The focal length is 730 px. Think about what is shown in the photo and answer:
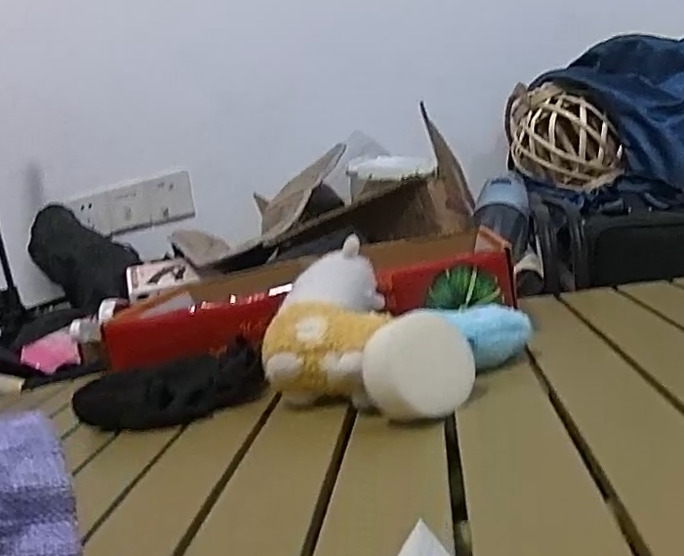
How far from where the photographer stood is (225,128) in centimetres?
132.7

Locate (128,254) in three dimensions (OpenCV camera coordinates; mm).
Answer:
(-386, -53, 1281)

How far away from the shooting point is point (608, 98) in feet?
3.459

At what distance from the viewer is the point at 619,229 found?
0.891 m

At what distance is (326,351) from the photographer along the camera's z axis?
444 millimetres

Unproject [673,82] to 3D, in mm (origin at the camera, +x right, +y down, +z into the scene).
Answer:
(506, -331, 1038)

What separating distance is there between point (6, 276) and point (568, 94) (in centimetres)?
97.5

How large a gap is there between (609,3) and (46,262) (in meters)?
1.125

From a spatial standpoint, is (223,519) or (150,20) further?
(150,20)

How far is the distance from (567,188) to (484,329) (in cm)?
72.0

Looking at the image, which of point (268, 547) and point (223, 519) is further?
point (223, 519)

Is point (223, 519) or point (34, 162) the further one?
point (34, 162)

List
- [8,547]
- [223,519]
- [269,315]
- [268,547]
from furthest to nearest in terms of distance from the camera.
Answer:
[269,315]
[223,519]
[268,547]
[8,547]

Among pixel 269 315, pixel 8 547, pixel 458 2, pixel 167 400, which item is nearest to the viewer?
pixel 8 547

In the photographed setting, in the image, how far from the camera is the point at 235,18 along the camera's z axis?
1300 millimetres

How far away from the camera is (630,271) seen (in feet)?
2.874

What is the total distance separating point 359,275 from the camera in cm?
50.2

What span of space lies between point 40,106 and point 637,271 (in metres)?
1.150

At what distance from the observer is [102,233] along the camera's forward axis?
1.368 m

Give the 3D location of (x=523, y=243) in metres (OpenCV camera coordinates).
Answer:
(0.219, -0.045, 0.870)

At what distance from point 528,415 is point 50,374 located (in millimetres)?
720

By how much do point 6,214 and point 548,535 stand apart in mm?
1406

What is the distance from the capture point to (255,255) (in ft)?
3.013
